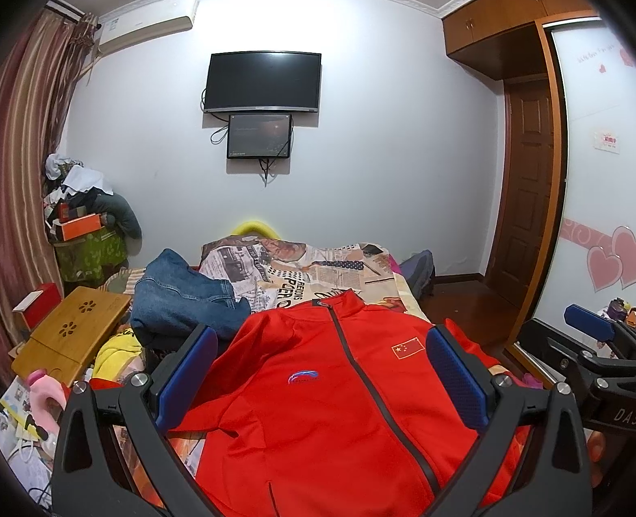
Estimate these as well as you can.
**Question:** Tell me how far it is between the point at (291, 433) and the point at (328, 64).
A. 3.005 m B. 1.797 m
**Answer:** B. 1.797 m

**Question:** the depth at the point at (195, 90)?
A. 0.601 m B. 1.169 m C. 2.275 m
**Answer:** B. 1.169 m

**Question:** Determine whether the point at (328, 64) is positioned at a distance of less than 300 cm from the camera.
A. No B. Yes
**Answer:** B. Yes

